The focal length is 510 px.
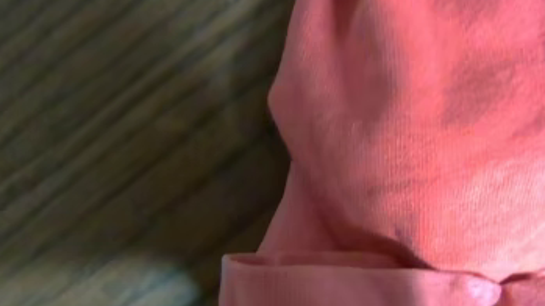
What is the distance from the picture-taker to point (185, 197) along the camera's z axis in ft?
0.43

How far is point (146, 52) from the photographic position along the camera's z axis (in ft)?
0.42

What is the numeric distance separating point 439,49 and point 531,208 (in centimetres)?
3.8

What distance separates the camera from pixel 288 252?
0.363 feet

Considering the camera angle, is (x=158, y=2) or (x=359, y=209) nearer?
(x=359, y=209)

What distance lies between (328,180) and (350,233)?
12mm

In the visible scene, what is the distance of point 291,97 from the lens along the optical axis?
11.5 centimetres

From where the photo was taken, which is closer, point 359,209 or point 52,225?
point 359,209

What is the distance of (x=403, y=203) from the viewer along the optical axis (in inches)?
4.04

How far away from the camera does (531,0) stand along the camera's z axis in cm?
10.4

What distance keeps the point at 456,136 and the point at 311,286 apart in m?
0.04

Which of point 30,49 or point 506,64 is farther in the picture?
point 30,49

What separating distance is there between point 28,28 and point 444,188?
0.10 m

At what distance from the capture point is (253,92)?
13.3 centimetres

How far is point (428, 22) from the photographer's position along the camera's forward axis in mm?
105

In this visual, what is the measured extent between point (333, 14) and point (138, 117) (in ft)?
0.18

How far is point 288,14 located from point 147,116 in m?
0.04

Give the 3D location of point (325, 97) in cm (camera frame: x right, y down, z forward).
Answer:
(1.1, -1.1, 10.8)

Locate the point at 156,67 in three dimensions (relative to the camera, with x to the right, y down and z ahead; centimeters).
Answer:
(-2.9, -2.1, 12.9)

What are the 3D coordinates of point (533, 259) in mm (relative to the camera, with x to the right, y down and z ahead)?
(58, 24, 111)

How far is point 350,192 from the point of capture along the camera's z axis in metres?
0.11
